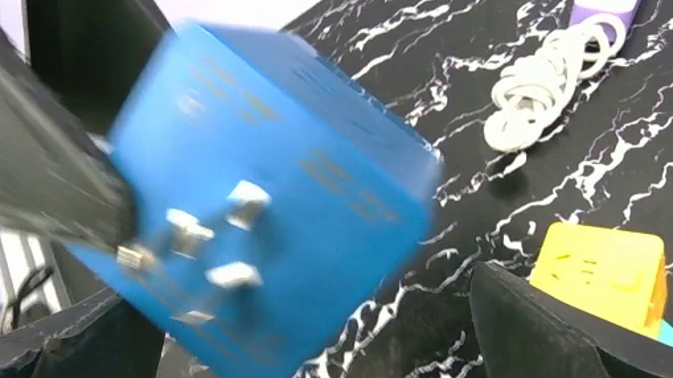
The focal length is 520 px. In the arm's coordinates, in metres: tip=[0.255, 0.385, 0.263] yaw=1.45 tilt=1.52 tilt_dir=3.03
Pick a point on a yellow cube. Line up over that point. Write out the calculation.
Yellow cube: at (606, 272)
Spot straight below the gripper: (319, 276)
Gap right in the image ≈ 0.113 m
Gap up in the image ≈ 0.063 m
Image right, in the arm's axes = (cos(yaw), sin(yaw)) = (cos(1.45), sin(1.45)) = (0.121, 0.993)
Image up, in the arm's axes = (-sin(yaw), cos(yaw)) = (-0.993, 0.121)
Move = gap right * image right + gap up * image up = 0.113 * (0.121, 0.993) + 0.063 * (-0.993, 0.121) = (-0.049, 0.120) m
Target = tip + move = (0.255, 0.385) + (-0.049, 0.120) = (0.206, 0.505) m
Length of the move = sqrt((-0.049)^2 + 0.120^2) = 0.130 m
Already lined up (within 0.02 m)? 0.130 >= 0.02, so no
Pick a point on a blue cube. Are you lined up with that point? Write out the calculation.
Blue cube: at (233, 110)
Spot straight below the gripper: (319, 276)
Gap right in the image ≈ 0.007 m, after correcting for the viewing angle (in raw pixels, the point is left of the landing spot)
Gap up in the image ≈ -0.004 m
Image right, in the arm's axes = (cos(yaw), sin(yaw)) = (cos(1.45), sin(1.45)) = (0.121, 0.993)
Image up, in the arm's axes = (-sin(yaw), cos(yaw)) = (-0.993, 0.121)
Move = gap right * image right + gap up * image up = 0.007 * (0.121, 0.993) + (-0.004) * (-0.993, 0.121) = (0.005, 0.006) m
Target = tip + move = (0.255, 0.385) + (0.005, 0.006) = (0.260, 0.391) m
Length of the move = sqrt(0.005^2 + 0.006^2) = 0.008 m
Lined up (within 0.02 m)? 0.008 < 0.02, so yes
